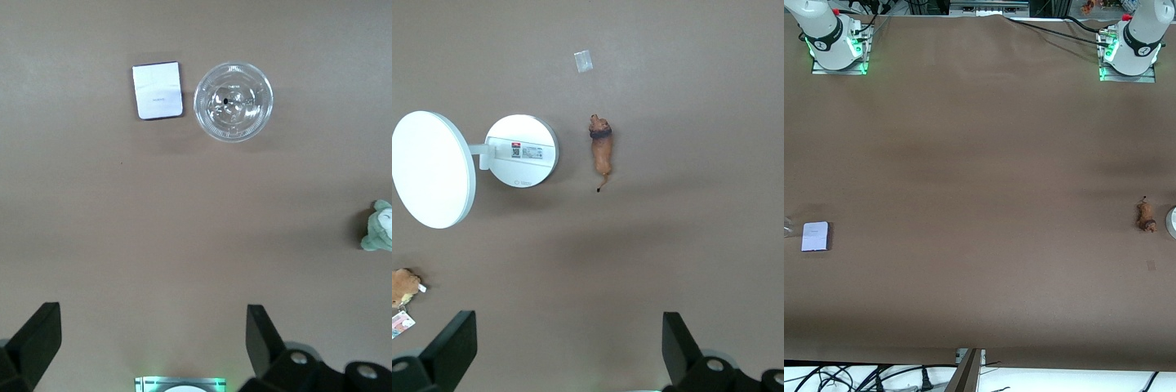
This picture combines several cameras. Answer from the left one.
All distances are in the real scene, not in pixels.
As the crow flies, point (302, 341) to point (128, 132) is 53.8 centimetres.
The depth gap between point (322, 12) and the farther point (187, 331) is 13.8 centimetres.
From where the picture was taken, the phone at (158, 89) is about 51.9 centimetres away.
Point (128, 132) sits 54.5 centimetres from the camera.
The scene depth at point (163, 369) is 66.7 centimetres.
From the viewpoint of this photo, point (302, 341) is 65.3 centimetres away.
Between point (155, 105) and the phone at (158, 89), the distance is 2.4 centimetres.
The depth of point (91, 230) is 58.7 centimetres.
